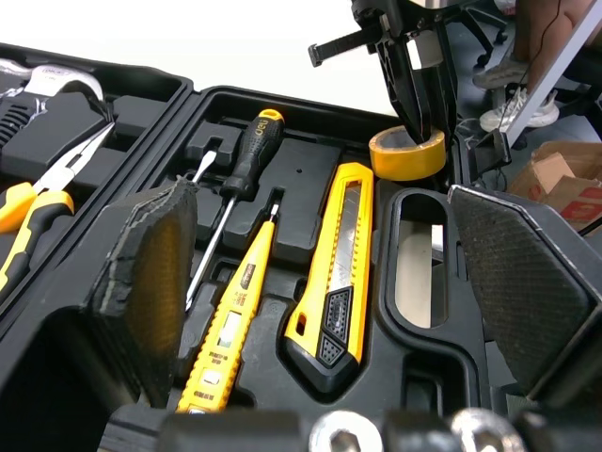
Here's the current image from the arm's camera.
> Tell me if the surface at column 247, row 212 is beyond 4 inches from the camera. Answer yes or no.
Yes
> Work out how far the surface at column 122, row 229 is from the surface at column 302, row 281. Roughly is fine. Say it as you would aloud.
Six inches
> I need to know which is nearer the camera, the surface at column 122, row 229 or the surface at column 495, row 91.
The surface at column 122, row 229
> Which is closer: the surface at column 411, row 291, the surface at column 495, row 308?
The surface at column 495, row 308
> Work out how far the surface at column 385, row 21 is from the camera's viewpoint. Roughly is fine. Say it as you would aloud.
Eight inches
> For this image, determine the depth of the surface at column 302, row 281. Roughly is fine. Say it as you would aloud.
Eight inches
